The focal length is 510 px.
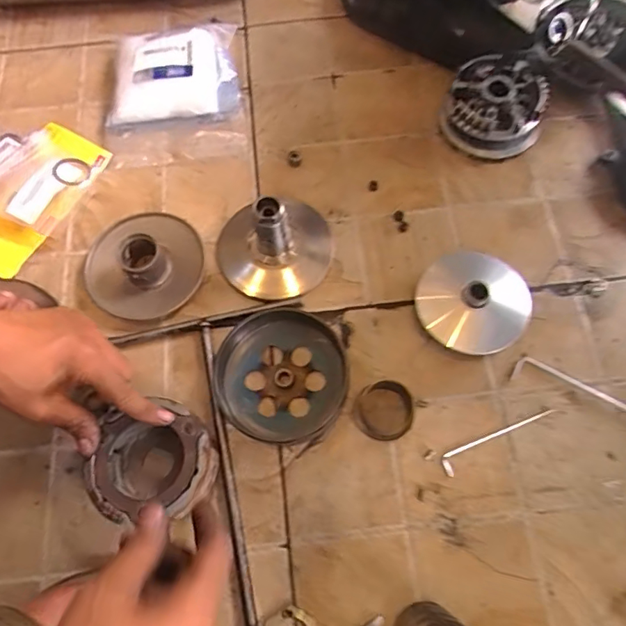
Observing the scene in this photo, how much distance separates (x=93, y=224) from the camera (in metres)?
0.544

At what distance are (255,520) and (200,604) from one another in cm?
16.2

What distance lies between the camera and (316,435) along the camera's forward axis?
1.465 ft

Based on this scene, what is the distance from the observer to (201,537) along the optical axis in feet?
0.994

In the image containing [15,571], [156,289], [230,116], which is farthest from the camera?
[230,116]

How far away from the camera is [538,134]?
555 millimetres

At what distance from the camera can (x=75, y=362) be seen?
1.277 feet

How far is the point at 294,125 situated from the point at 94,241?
0.845 feet

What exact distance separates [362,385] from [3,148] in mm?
478

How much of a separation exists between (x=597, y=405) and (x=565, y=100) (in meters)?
0.340

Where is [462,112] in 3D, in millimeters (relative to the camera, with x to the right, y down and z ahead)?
(156, -209, 529)

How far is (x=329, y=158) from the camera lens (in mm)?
560

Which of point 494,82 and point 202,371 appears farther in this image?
point 494,82

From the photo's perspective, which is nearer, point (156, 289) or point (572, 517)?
point (572, 517)

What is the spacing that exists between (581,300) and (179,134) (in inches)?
18.10

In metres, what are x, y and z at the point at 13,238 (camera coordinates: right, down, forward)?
(-0.317, -0.079, 0.538)

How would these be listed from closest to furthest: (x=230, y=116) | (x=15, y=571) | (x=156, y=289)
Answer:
(x=15, y=571) < (x=156, y=289) < (x=230, y=116)

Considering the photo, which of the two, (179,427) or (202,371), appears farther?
(202,371)

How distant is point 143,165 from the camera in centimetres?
56.7

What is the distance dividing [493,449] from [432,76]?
1.403ft

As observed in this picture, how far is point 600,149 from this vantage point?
1.822 feet

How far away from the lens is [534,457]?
0.441m

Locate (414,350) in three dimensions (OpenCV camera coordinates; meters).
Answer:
(0.096, 0.035, 0.481)
